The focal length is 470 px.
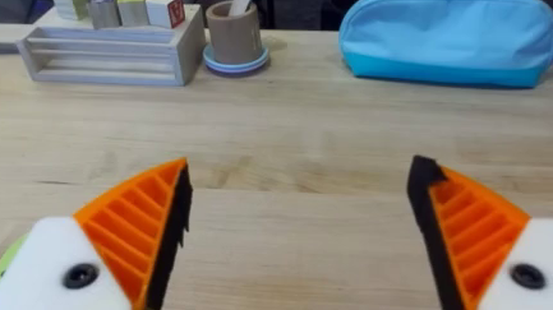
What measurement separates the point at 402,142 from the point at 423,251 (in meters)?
0.131

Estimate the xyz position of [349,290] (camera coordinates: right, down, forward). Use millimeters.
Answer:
(51, 95, 326)

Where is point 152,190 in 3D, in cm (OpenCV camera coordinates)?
(-4.2, 1.2, 16.2)

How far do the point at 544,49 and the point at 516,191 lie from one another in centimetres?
19.5

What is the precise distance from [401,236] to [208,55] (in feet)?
1.049

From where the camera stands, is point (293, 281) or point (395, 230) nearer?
point (293, 281)

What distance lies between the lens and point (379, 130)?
46.2 cm

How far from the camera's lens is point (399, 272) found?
1.099 feet

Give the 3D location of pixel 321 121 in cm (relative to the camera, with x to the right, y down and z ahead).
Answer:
(4.6, -3.4, 47.7)

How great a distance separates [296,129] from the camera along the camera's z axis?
469 millimetres

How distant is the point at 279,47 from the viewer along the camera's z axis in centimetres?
60.1

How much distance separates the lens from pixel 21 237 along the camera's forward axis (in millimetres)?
344

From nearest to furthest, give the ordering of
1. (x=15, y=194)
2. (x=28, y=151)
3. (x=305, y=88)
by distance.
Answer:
(x=15, y=194) → (x=28, y=151) → (x=305, y=88)

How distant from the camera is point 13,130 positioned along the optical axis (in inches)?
18.97

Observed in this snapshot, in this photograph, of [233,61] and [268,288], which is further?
[233,61]

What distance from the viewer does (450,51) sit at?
1.640 feet

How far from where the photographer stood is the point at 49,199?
0.404 m

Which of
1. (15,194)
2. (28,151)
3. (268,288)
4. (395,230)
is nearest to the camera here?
(268,288)

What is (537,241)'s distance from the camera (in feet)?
0.403

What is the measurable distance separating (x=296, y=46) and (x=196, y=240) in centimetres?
32.8

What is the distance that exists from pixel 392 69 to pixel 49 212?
371mm

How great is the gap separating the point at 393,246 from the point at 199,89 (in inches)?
11.31

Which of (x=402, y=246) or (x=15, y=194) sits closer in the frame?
(x=402, y=246)
